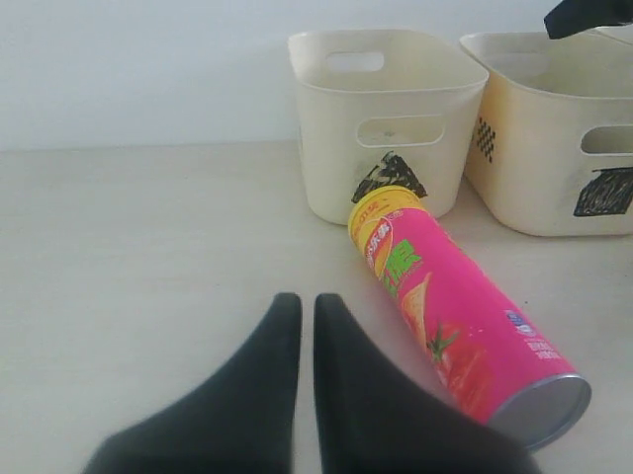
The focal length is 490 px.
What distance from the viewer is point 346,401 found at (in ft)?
0.222

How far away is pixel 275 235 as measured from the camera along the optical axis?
0.482 m

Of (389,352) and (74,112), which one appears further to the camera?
(74,112)

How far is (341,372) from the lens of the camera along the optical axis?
7.7 centimetres

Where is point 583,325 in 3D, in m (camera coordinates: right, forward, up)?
(0.209, 0.382, -0.086)

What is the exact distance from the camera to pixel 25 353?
0.359 metres

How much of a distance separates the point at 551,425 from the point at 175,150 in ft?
1.753

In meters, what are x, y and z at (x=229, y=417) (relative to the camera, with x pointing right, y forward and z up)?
(-0.011, 0.063, -0.026)

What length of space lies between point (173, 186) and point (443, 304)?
0.368 metres

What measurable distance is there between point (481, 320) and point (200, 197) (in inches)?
13.85

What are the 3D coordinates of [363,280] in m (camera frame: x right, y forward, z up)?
(0.043, 0.424, -0.058)

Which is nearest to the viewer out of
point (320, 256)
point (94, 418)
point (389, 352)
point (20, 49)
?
point (94, 418)

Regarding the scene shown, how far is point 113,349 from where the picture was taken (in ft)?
1.182

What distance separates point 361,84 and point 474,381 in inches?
18.60

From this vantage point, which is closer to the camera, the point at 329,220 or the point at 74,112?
the point at 329,220

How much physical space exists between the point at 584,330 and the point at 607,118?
0.174 meters

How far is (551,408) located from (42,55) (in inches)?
24.66

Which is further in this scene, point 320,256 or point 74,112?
point 74,112

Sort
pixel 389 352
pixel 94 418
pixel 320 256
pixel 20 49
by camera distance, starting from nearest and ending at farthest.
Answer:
pixel 94 418 < pixel 389 352 < pixel 320 256 < pixel 20 49

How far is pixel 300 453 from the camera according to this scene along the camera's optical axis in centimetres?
28.9

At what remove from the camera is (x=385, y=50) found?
2.066 ft

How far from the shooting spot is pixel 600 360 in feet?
1.159

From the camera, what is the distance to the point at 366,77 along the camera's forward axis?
2.148 feet
